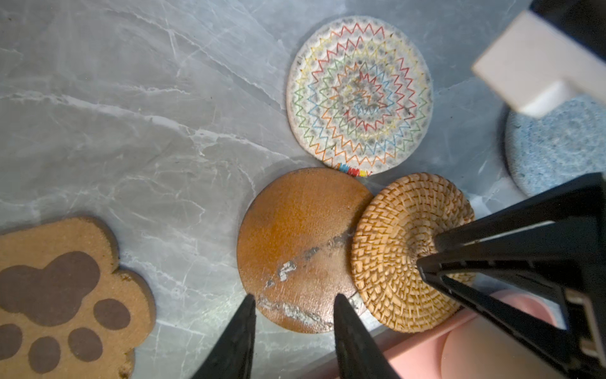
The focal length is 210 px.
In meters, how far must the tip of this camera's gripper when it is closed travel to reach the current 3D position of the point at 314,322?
0.07

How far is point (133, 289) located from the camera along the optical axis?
14.4cm

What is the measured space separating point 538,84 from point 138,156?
0.20 meters

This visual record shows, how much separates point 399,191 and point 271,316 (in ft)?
0.39

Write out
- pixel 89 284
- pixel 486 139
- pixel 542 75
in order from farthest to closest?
pixel 486 139, pixel 89 284, pixel 542 75

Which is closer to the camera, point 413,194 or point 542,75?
point 542,75

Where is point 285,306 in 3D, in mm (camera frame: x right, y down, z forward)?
(-7, 78, 148)

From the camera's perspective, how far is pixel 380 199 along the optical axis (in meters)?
0.14

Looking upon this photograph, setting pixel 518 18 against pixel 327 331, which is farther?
pixel 327 331

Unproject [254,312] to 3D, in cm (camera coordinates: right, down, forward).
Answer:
(-1.7, 5.0, 8.9)

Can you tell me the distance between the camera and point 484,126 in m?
0.16

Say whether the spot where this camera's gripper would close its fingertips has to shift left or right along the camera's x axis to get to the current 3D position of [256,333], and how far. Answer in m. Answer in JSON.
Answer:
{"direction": "left", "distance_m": 0.028}

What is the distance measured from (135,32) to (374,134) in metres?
0.18

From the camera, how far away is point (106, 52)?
0.14 metres

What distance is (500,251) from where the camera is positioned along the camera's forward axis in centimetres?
9.3

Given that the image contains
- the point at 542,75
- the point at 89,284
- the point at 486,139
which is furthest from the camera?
the point at 486,139

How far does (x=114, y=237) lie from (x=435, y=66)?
0.850ft

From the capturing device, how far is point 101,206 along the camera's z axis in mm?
146

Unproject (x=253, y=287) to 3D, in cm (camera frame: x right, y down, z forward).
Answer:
(-2.9, 6.5, 14.6)

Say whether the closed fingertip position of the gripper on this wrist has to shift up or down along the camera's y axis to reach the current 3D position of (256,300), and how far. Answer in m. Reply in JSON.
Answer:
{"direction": "down", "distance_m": 0.023}

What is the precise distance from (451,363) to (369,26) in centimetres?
23.6

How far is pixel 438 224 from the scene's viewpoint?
15.4cm

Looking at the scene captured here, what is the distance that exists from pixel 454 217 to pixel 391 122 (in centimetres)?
8.0

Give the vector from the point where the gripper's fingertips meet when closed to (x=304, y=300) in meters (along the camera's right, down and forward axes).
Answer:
(0.007, 0.024, 0.055)

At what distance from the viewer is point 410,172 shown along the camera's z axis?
163 millimetres

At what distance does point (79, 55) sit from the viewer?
0.468 ft
